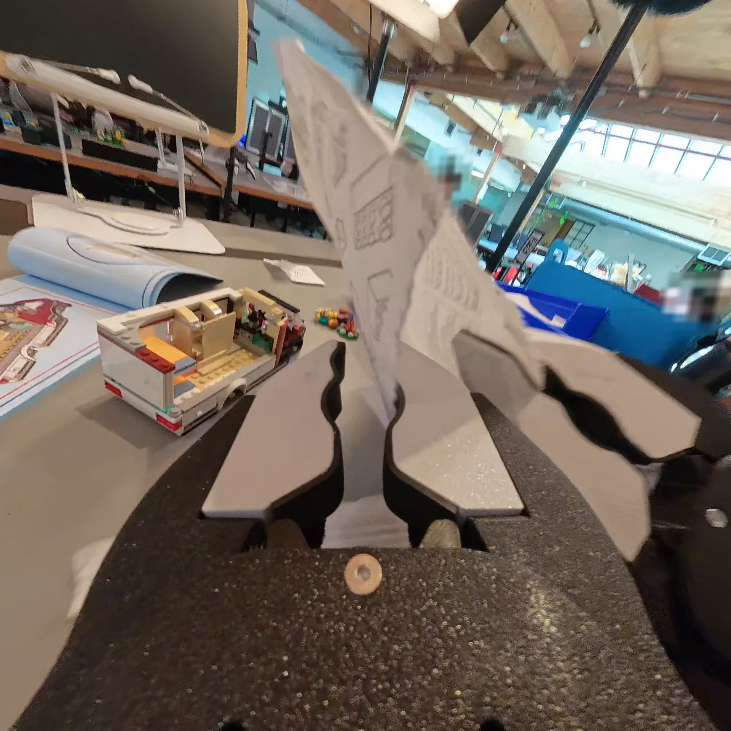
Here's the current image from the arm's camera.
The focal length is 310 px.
Input: Estimate the camera's range to the surface at x=329, y=681.
A. 7 cm B. 4 cm
Output: B.
Input: how far away is the surface at x=707, y=187 from the camera in this shot
A. 180 cm B. 296 cm C. 487 cm
Output: C.
Input: How much more distant from the viewpoint is the surface at x=577, y=82 than the surface at x=157, y=241?
A. 865 cm B. 439 cm
Output: B.
Input: What's the camera depth reading for the surface at x=161, y=186?
A. 85 cm B. 144 cm C. 414 cm D. 244 cm
Output: B.
Input: Taking 40 cm as the threshold, is the surface at x=131, y=399 beyond it from the camera?
A. Yes B. No
Output: B.
